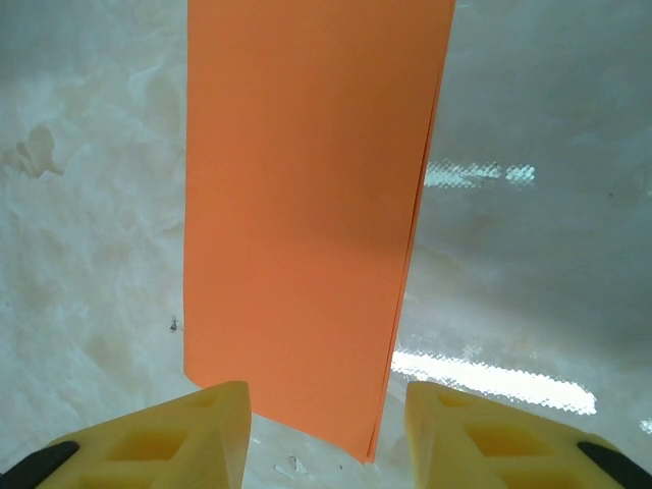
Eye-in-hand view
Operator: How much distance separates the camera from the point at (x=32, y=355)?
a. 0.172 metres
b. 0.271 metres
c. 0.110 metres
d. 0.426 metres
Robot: b.
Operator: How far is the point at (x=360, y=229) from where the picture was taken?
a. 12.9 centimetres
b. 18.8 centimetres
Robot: a.
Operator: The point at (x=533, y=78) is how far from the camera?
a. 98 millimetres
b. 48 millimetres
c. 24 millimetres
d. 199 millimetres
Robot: a.
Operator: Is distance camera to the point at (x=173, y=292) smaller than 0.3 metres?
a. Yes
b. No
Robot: a.
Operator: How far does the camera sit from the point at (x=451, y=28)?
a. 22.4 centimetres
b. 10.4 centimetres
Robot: b.
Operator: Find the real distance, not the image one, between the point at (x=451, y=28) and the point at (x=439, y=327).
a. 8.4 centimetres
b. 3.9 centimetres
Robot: a.
